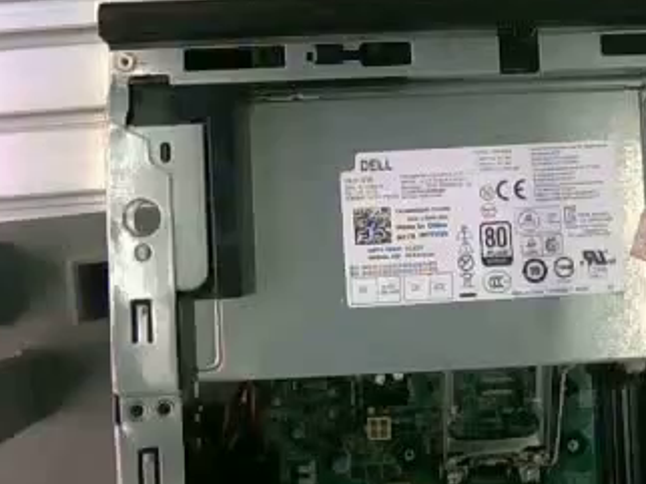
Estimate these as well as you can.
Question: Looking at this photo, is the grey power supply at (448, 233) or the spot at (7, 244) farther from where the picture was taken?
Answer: the spot at (7, 244)

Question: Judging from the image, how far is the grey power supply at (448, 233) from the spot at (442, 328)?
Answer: 2.6 centimeters

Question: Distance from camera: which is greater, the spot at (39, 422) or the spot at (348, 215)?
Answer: The spot at (39, 422) is further away.

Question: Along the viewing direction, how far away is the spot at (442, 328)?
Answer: Close to 22.0 centimeters.

